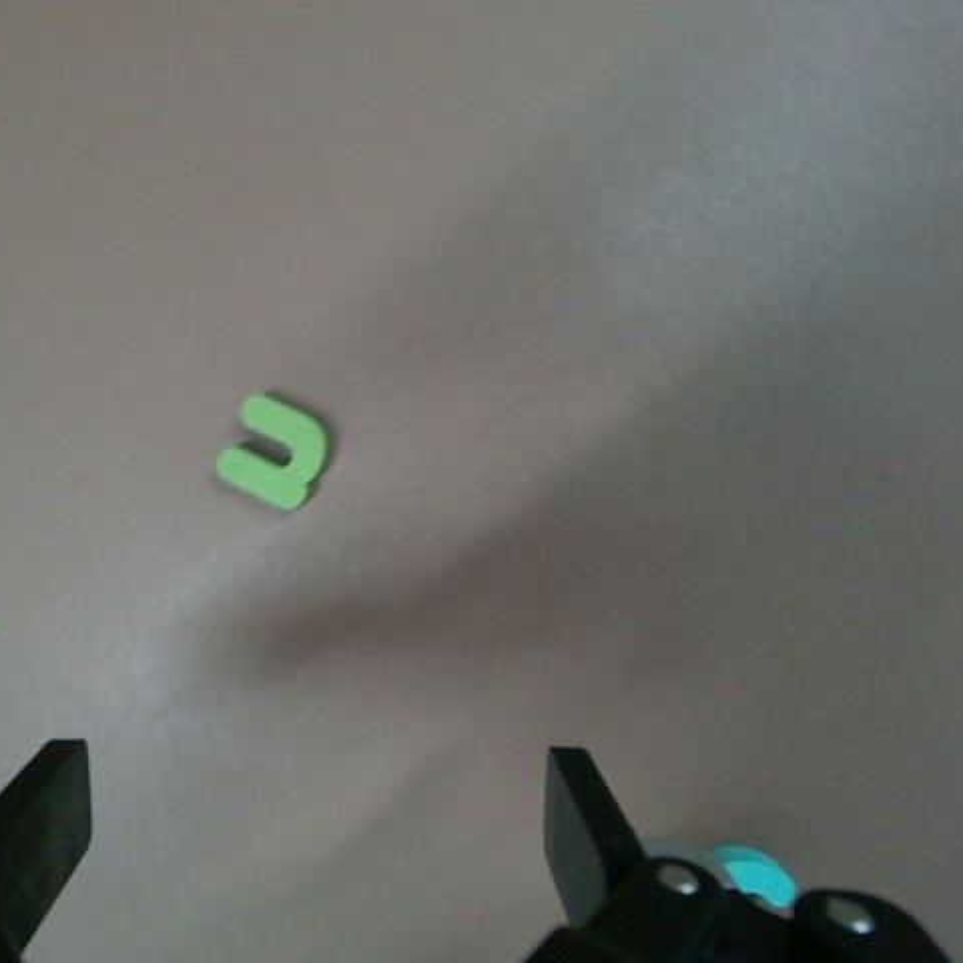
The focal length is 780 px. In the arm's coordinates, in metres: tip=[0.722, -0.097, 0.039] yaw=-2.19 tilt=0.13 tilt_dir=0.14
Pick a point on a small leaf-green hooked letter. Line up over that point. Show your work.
Small leaf-green hooked letter: at (309, 442)
Where the gripper would land: (343, 726)
Error right in the picture ≈ -0.005 m
Error up in the picture ≈ 0.075 m
Picture right, in the arm's axes = (cos(yaw), sin(yaw)) = (cos(-2.19), sin(-2.19)) = (-0.580, -0.814)
Picture up, in the arm's axes = (-sin(yaw), cos(yaw)) = (0.814, -0.580)
Move = error right × picture right + error up × picture up = -0.005 × (-0.580, -0.814) + 0.075 × (0.814, -0.580) = (0.064, -0.039) m
Goal = tip + move = (0.722, -0.097) + (0.064, -0.039) = (0.786, -0.136) m
Length of the move = √(0.064² + (-0.039)²) = 0.075 m
Lined up already (within 0.02 m)? 0.075 ≥ 0.02, so no
